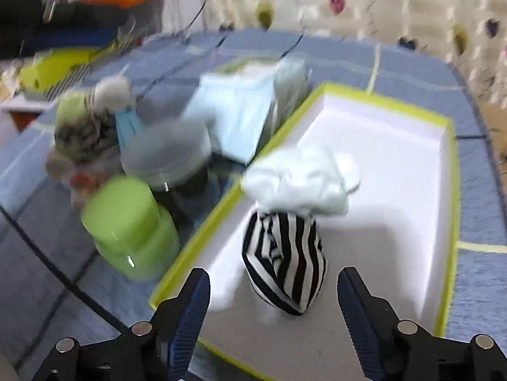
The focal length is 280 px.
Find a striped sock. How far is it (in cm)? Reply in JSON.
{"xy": [285, 261], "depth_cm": 15.7}
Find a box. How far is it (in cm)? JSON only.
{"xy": [450, 184], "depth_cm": 19.6}
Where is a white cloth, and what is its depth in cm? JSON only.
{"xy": [308, 175], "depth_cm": 16.5}
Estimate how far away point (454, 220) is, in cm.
16.3
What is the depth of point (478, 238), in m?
0.183
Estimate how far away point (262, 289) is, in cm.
15.9
